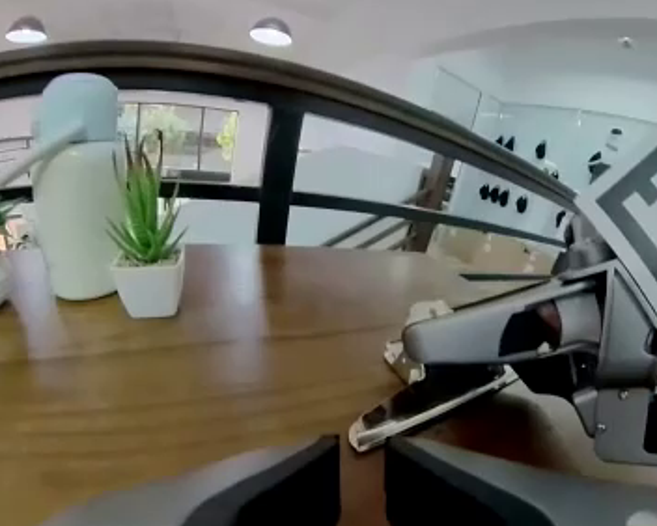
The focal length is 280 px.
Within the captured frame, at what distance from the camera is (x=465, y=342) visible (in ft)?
0.440

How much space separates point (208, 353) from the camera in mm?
185

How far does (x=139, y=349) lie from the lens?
0.174 metres

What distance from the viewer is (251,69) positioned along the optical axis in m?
0.420

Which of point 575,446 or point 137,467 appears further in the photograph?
point 575,446

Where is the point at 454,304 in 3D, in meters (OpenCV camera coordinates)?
(0.158, 0.050, 0.329)

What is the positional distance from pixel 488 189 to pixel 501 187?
225 millimetres

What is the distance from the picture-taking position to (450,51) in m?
2.422

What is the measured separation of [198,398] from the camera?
14.8 centimetres

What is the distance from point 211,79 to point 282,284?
1.182ft

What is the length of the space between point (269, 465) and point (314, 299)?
0.214 m

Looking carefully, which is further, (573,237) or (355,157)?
(355,157)

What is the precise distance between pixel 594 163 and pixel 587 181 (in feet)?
0.788

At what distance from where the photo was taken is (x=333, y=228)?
2219 mm

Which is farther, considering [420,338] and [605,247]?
[420,338]

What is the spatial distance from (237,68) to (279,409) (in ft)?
1.603

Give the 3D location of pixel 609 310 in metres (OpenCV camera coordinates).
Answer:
(0.119, 0.016, 0.085)

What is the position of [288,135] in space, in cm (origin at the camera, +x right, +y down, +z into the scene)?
(-7.3, -22.9, 49.6)

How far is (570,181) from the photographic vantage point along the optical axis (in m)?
2.706

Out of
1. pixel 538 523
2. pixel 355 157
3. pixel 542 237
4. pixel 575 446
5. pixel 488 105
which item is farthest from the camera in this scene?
pixel 488 105

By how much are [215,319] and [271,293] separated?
68 millimetres

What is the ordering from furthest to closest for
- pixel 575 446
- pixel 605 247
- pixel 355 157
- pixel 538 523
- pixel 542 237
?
1. pixel 355 157
2. pixel 542 237
3. pixel 575 446
4. pixel 605 247
5. pixel 538 523

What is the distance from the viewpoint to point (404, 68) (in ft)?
9.401
